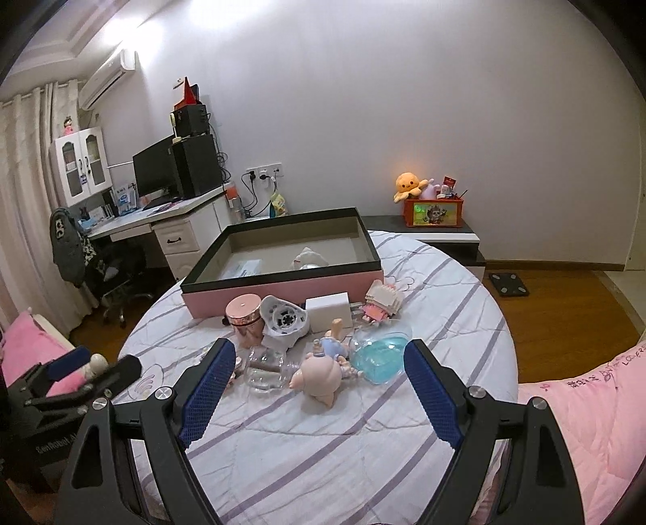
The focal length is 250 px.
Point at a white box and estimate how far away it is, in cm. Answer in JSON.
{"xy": [326, 309], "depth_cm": 27.9}
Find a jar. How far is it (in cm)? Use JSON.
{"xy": [243, 310], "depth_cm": 26.9}
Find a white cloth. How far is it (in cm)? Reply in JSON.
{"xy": [281, 458], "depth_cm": 16.2}
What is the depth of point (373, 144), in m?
1.28
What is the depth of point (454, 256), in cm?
115.3
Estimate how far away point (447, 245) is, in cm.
113.1
